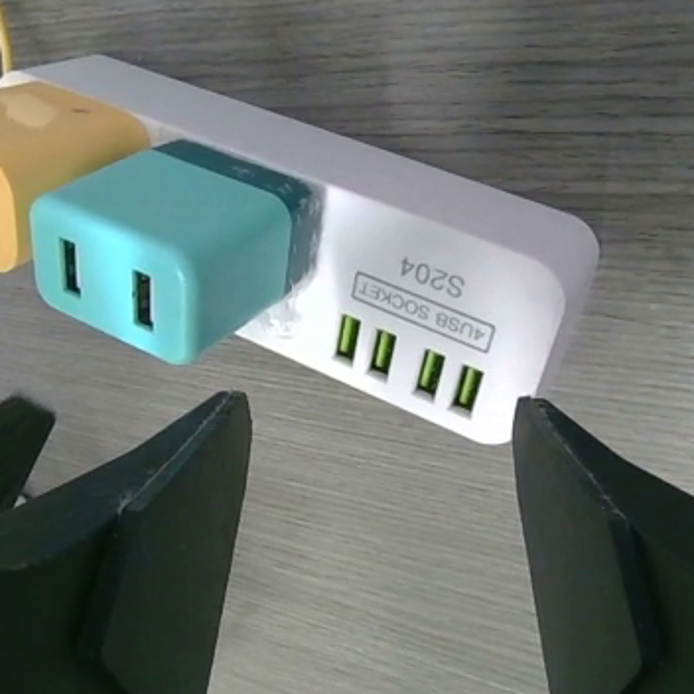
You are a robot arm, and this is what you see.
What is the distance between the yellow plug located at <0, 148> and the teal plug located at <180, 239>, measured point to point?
about 47 millimetres
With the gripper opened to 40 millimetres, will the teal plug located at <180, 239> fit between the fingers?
no
